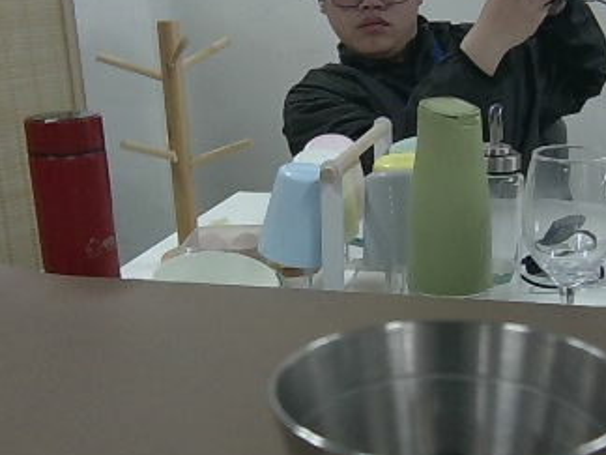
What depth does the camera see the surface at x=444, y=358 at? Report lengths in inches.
8.7 inches.

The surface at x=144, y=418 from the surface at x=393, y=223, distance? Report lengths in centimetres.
33.4 centimetres.

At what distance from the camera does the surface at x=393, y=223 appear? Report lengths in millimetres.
752 millimetres.

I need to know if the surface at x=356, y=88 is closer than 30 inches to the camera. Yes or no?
No.

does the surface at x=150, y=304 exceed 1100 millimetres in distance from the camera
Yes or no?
No.

